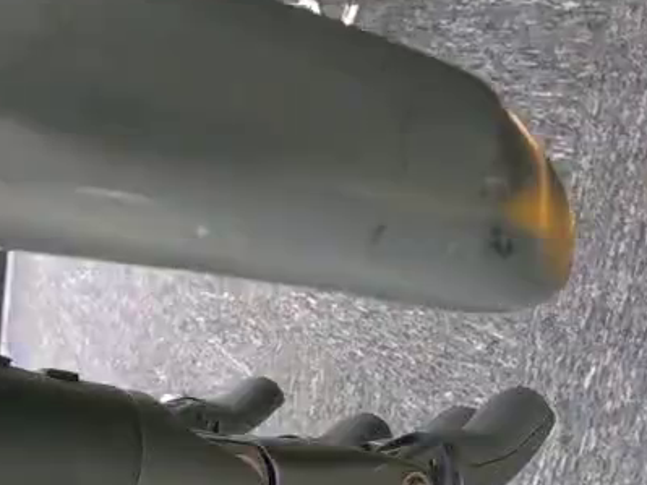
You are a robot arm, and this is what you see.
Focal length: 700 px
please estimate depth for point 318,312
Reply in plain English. The camera is 44.7 inches from point 318,312.
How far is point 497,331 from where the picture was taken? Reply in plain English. About 32.4 inches from the camera.
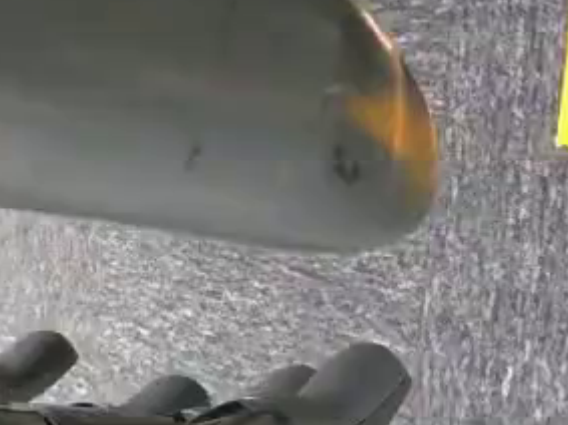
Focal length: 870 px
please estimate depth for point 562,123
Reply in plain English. The camera is 27.7 inches from point 562,123.
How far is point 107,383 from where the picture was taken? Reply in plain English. About 46.6 inches from the camera.
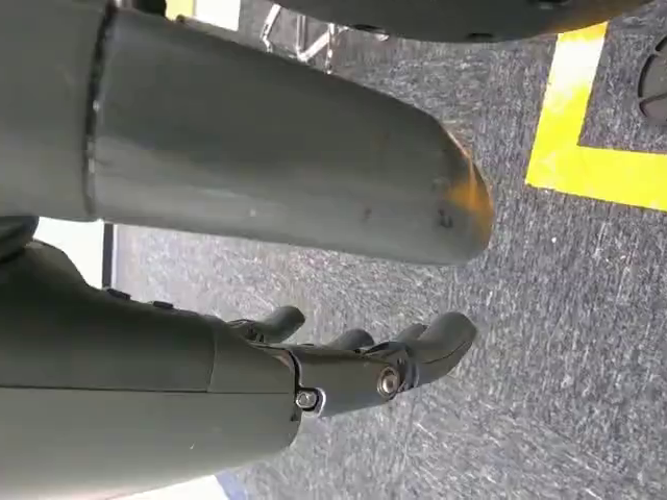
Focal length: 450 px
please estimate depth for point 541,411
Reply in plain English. The camera is 26.2 inches from point 541,411.
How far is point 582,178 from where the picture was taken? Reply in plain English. About 24.1 inches from the camera.
